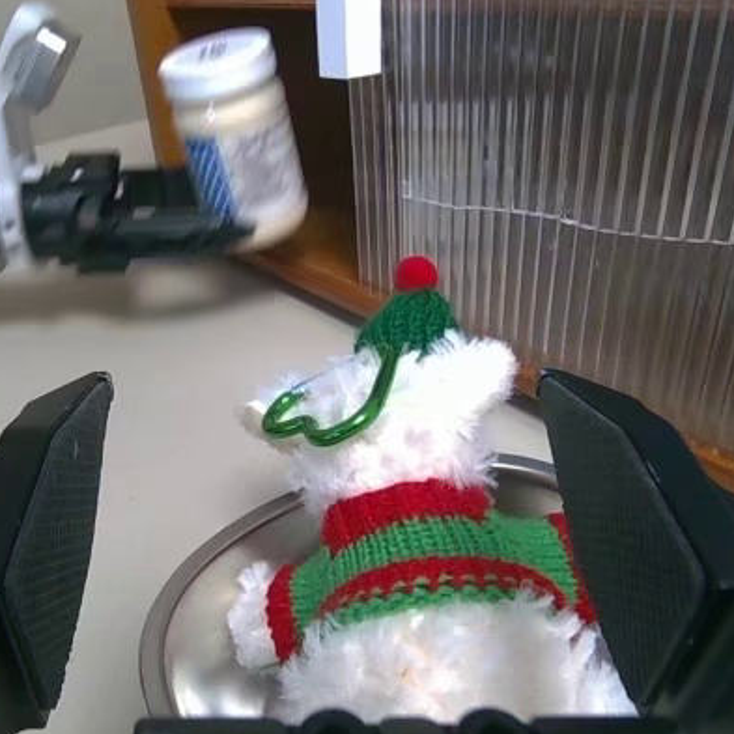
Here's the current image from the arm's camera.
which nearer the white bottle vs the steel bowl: steel bowl
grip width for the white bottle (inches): 2
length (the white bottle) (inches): 4
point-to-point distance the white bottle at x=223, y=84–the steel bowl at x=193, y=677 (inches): 10
